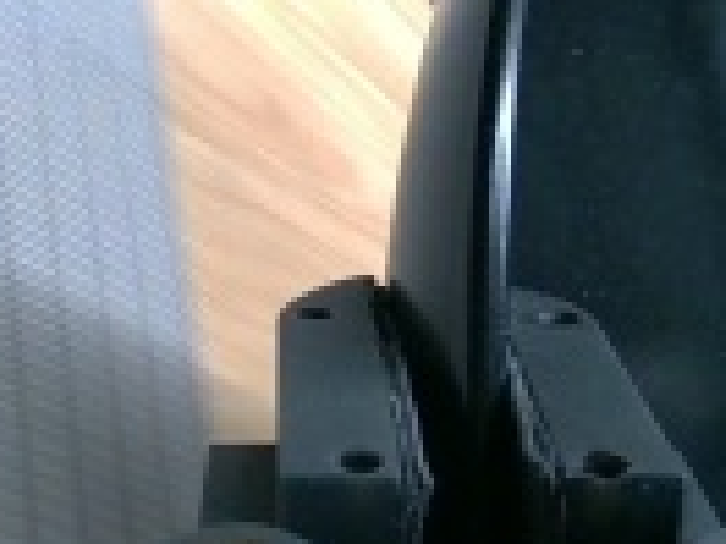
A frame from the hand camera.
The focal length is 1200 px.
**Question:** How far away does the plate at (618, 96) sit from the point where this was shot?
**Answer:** About 214 millimetres

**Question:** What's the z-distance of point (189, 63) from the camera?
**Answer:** About 305 millimetres

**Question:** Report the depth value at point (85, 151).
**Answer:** About 248 millimetres

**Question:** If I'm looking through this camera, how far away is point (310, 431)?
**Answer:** About 84 millimetres

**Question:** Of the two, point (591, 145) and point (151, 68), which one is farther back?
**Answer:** Point (151, 68)

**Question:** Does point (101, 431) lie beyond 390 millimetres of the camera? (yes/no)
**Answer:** No

